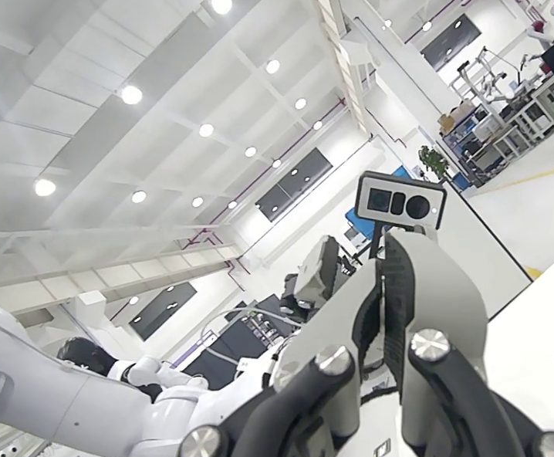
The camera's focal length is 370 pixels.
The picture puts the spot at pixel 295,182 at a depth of 6.27 m.
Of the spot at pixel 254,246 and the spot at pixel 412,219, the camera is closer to the spot at pixel 412,219.
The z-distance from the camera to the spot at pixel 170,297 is 6.34 m.
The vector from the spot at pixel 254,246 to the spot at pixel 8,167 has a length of 3.28 m.
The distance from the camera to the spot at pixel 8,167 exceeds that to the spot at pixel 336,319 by 3.72 m.
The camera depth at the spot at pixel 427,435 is 0.08 m.
